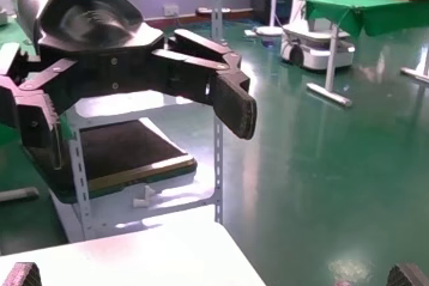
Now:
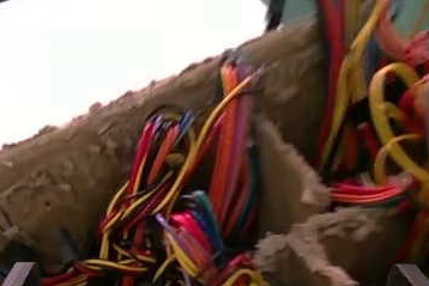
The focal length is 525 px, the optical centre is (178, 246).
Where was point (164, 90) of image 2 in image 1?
out of view
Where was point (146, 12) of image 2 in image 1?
[171, 272]
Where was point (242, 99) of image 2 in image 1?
out of view
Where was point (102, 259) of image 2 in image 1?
out of view
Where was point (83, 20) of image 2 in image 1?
[121, 271]
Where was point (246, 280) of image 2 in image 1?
out of view
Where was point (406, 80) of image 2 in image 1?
out of view
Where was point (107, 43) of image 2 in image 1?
out of view
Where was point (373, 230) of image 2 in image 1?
out of view
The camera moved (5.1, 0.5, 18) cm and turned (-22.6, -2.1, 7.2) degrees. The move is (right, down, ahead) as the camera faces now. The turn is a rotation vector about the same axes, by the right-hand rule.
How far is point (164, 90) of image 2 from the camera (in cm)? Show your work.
Same point in image 1: out of view, so can't triangulate
Estimated depth ≈ 27.2 cm
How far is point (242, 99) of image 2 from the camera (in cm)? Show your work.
Same point in image 1: out of view, so can't triangulate
Estimated depth ≈ 24.8 cm
